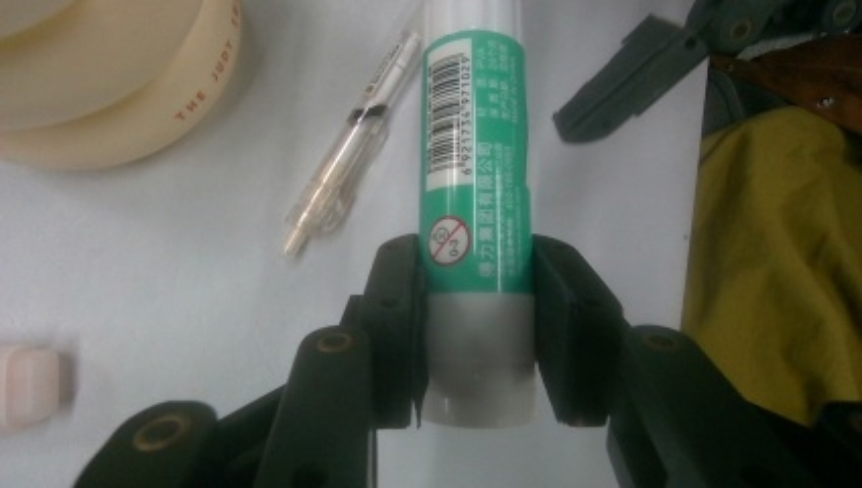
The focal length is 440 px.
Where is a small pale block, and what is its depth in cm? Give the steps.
Pixel: (25, 385)
Edge pixels: (29, 346), (29, 425)
Apparent size = 425 − 346 = 79 px
Physical size ≈ 2.4 cm
Distance from the camera = focal length × physical size / apparent size = 440 × 2.4 / 79 = 13.4 cm
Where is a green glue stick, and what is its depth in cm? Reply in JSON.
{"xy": [474, 153], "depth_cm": 7.6}
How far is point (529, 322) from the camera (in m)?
0.079
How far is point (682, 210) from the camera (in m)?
0.184
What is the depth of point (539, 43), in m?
0.187
